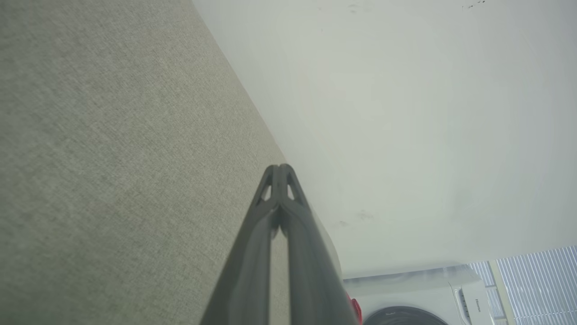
Prompt: distance camera the spot at column 177, row 313
Tell me briefly.
Response: Estimated at 164 mm.

Prompt: The spot at column 121, row 18 and the spot at column 258, row 18: which is further from the camera? Tell me briefly.
Response: My answer is the spot at column 258, row 18.

Prompt: Depth estimate for the spot at column 138, row 234, please. Tell me briefly.
Response: The depth is 153 mm.

Prompt: How far off is the spot at column 177, row 313 from the spot at column 146, row 163? Tell me briefly.
Response: Around 118 mm, point to point.

Prompt: Can you tell if the spot at column 109, row 144 is more than 88 mm away from the camera?
Response: Yes

Prompt: What's nearer the camera in this picture, the spot at column 380, row 53 or the spot at column 146, row 163? Tell me briefly.
Response: It looks like the spot at column 146, row 163 is nearer.

